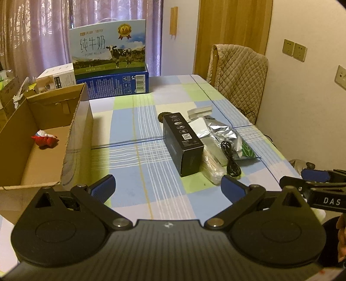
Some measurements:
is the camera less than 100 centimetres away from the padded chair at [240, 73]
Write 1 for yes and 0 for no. 1
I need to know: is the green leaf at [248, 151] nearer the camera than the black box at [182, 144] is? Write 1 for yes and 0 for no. 0
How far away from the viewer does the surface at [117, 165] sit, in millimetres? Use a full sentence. Looking through the camera, the surface at [117, 165] is about 350 millimetres away.
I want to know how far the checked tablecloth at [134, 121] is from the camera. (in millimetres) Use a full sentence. The distance from the camera to the checked tablecloth at [134, 121] is 479 millimetres.
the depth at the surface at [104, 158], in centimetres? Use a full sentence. From where the picture was taken, the surface at [104, 158] is about 36 centimetres away.
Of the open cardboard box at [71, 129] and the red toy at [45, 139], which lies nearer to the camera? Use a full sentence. Between the open cardboard box at [71, 129] and the red toy at [45, 139], the one more in the foreground is the open cardboard box.
